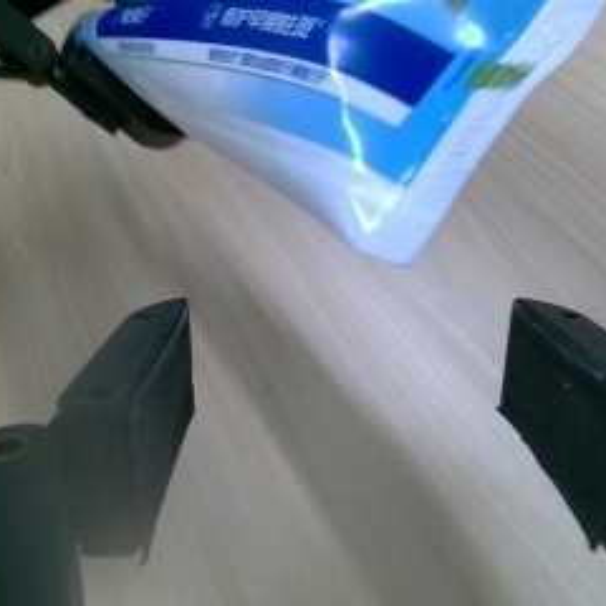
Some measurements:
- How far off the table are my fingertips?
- The tips are 4.3 in up.
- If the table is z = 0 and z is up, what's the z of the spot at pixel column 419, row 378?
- Its height is 0.0 in.
